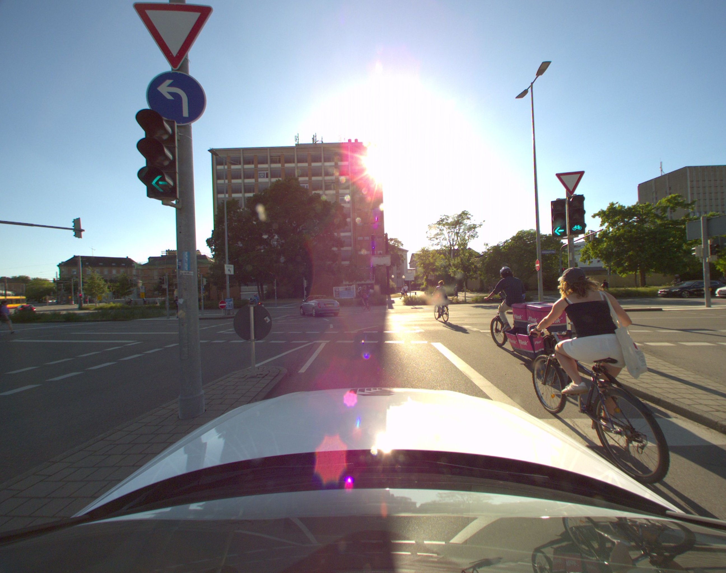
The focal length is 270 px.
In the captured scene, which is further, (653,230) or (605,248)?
(605,248)

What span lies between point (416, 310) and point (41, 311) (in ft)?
113

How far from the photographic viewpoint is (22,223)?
1364 centimetres

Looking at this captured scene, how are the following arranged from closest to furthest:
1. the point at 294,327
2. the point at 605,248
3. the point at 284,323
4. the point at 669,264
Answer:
the point at 294,327 → the point at 284,323 → the point at 669,264 → the point at 605,248

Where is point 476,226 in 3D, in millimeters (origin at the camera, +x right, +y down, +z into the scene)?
(24222, -12878, 60522)

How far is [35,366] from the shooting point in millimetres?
6443

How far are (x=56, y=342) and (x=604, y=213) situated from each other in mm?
51320

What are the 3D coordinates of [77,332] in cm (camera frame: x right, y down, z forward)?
(-1435, 231, 1341)

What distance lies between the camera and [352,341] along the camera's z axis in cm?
761

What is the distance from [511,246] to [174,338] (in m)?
34.0

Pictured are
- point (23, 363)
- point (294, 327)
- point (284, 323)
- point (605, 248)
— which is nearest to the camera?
point (23, 363)

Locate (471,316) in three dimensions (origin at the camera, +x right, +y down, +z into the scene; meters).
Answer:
(5.14, 1.54, 13.49)

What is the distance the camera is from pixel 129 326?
51.8 feet

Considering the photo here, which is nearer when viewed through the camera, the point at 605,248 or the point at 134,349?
the point at 134,349

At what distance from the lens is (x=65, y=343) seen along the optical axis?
968 centimetres

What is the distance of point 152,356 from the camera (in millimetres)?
6865

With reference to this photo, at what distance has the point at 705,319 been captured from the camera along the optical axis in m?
9.54

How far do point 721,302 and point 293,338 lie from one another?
8.42 meters

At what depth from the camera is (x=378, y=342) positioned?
23.8ft

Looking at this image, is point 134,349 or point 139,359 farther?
point 134,349

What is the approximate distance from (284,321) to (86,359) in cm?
825

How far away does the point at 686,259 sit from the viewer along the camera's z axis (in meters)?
26.2

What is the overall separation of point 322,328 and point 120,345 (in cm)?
647
